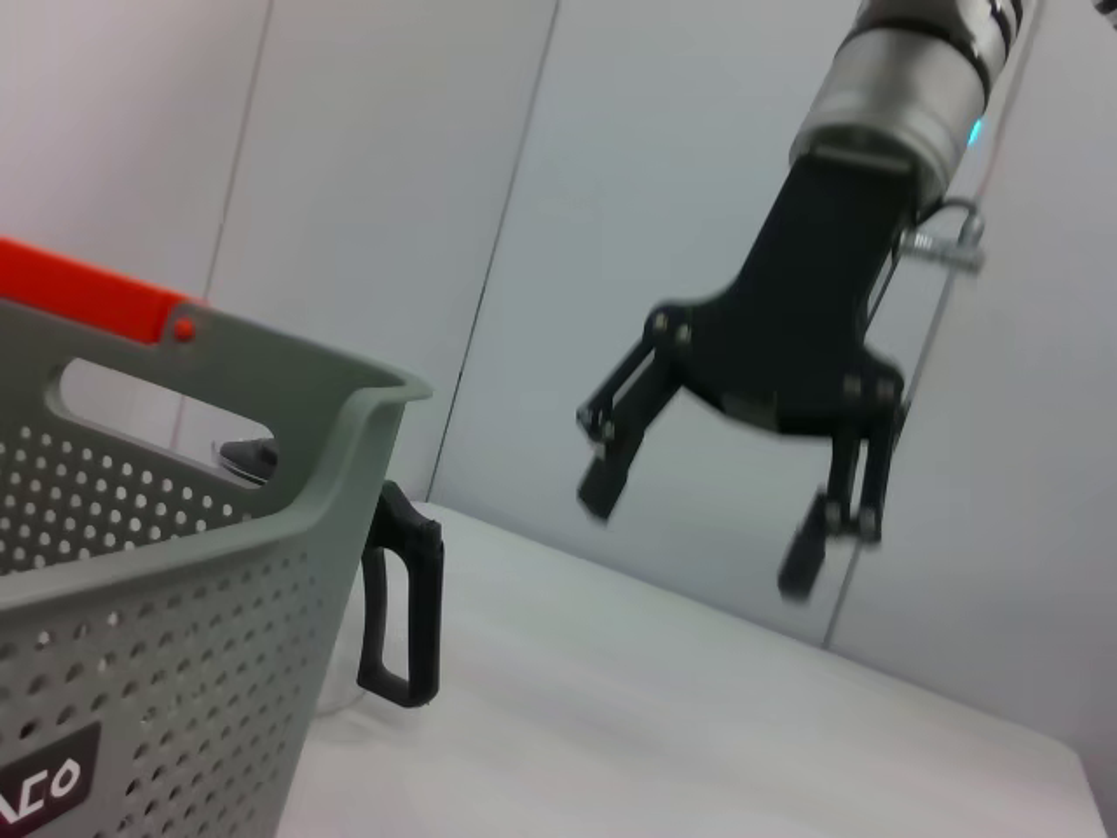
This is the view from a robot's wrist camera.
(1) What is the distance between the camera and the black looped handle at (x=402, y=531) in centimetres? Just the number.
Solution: 51.0
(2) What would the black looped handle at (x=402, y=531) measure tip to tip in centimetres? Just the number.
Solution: 10.2
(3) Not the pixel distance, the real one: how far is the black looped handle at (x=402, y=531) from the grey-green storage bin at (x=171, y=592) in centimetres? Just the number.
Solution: 25.1
